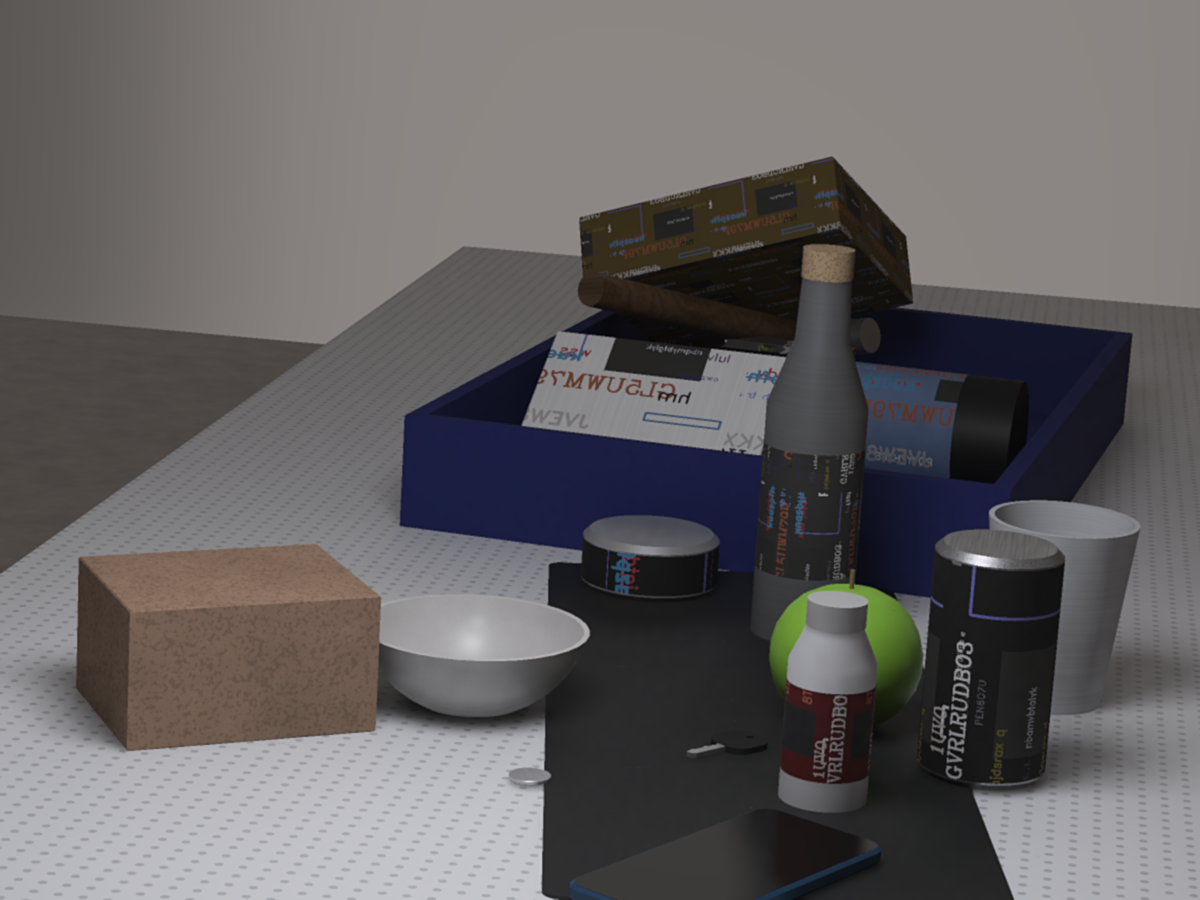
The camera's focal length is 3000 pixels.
Quick one: the bottle located at (812, 448) nearer the lens than the spot at (573, 892)?
No
How far does the can located at (650, 558) lie from the point of view of this shot? [m] Roughly is fine. Answer in a sentence.
In camera coordinates, the can located at (650, 558) has a depth of 1.8 m.
How far is the spot at (833, 575) from me, looking through this camera? [m] Roughly is fine. Answer in a sentence.
The spot at (833, 575) appears at a camera distance of 1.8 m.
The spot at (505, 576) vs the spot at (975, 355), which is nearer the lens? Answer in a sentence.
Of the spot at (505, 576) and the spot at (975, 355), the one in front from the camera's view is the spot at (505, 576).
Quick one: depth of the box located at (750, 244)? [m] Roughly is fine. Answer in a sentence.
From the lens, the box located at (750, 244) is about 2.2 m away.
What's the range from the camera to the spot at (950, 496)? [m] Roughly is fine. Answer in a sentence.
The picture puts the spot at (950, 496) at a depth of 1.9 m.
Can you estimate how far the bottle located at (812, 448) is from the box located at (750, 244)? [m] Roughly is fine. Answer in a sentence.
The box located at (750, 244) and the bottle located at (812, 448) are 0.5 m apart.
Straight-line distance, the can located at (650, 558) to the spot at (573, 892)? [m] Roughly is fine. Answer in a sentence.
The distance separating the can located at (650, 558) and the spot at (573, 892) is roughly 0.5 m.
